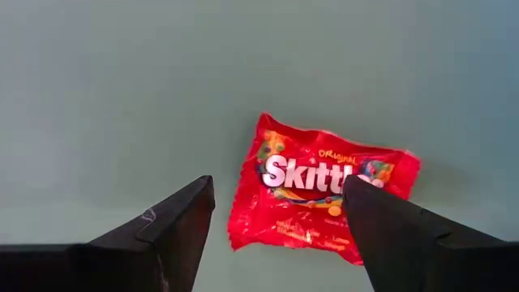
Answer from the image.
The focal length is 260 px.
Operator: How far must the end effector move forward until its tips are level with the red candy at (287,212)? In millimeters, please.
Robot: about 16 millimeters
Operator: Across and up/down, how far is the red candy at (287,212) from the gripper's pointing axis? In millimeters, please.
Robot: 4 millimeters to the right, 21 millimeters down
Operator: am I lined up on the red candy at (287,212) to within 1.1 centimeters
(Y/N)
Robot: N
